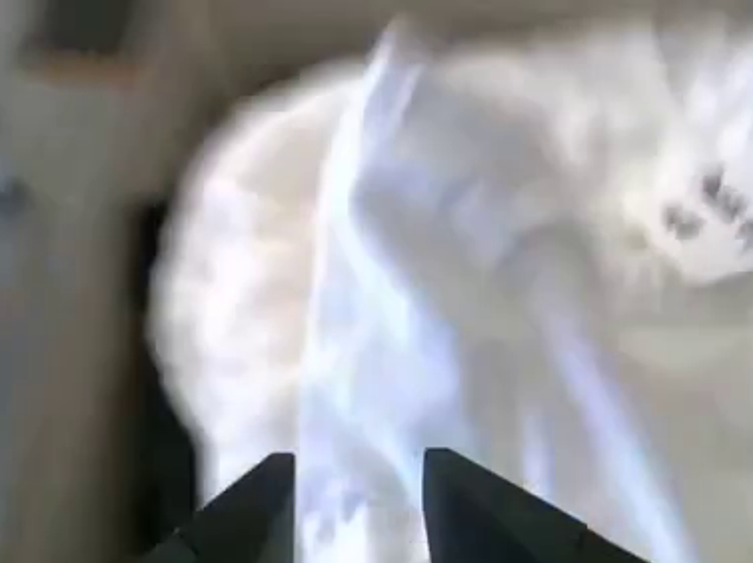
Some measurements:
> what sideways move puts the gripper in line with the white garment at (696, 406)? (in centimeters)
Just about 9.6cm right.
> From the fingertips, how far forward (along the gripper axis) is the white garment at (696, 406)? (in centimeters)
Approx. 6.3cm.
